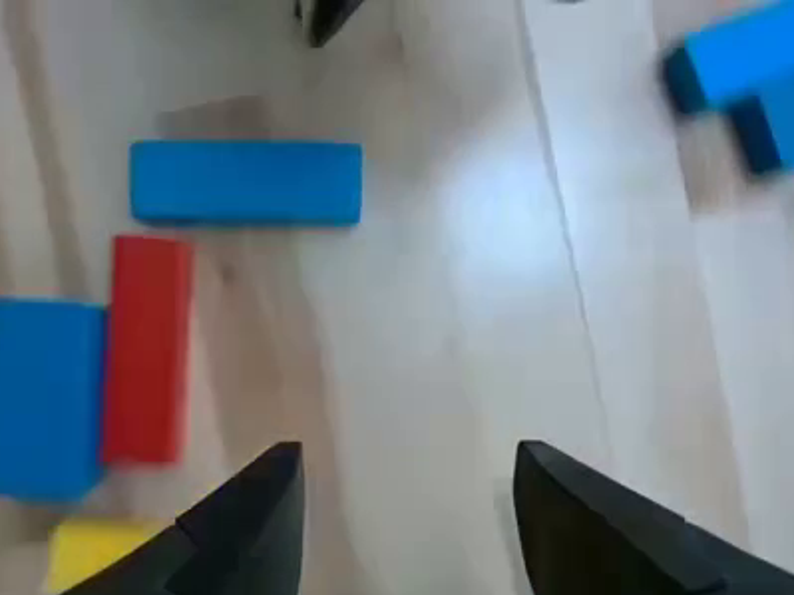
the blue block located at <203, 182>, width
2.6 cm

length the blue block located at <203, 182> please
7.3 cm

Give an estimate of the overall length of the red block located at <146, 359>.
7.1 cm

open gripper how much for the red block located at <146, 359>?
2.4 cm

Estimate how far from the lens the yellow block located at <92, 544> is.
21.0 cm

